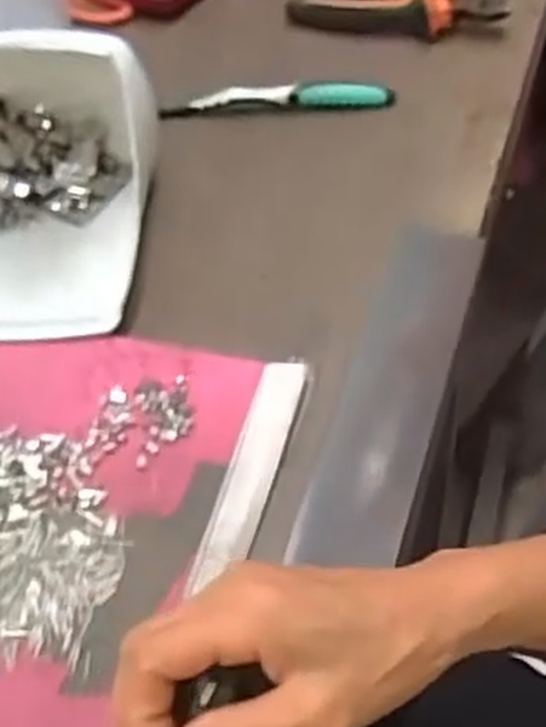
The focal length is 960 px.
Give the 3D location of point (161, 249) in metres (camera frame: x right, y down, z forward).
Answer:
(-0.069, -0.069, 0.608)

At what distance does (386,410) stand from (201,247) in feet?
0.634

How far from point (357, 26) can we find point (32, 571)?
0.454m

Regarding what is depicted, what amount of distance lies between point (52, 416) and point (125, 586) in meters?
0.104

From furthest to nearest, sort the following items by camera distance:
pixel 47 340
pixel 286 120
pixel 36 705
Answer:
1. pixel 286 120
2. pixel 47 340
3. pixel 36 705

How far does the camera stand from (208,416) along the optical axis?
47.3 centimetres

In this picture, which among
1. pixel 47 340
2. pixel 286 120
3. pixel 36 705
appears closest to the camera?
pixel 36 705

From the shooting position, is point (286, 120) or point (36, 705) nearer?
point (36, 705)

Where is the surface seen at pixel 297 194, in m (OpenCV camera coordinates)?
(0.016, -0.106, 0.624)

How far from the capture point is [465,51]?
2.211 feet

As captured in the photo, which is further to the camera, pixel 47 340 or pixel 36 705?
pixel 47 340

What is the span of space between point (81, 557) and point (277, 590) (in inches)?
5.04

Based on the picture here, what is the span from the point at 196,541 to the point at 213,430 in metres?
0.061

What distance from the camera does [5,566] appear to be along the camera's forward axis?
424 mm

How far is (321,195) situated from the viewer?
0.621 meters

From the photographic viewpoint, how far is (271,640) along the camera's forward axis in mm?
323

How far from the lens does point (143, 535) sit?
0.432 meters

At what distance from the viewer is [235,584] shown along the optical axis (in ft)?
1.091

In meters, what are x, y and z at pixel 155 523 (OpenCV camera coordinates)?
(-0.054, 0.074, 0.436)

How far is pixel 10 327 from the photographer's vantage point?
1.711 ft

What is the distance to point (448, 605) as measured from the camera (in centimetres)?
34.5
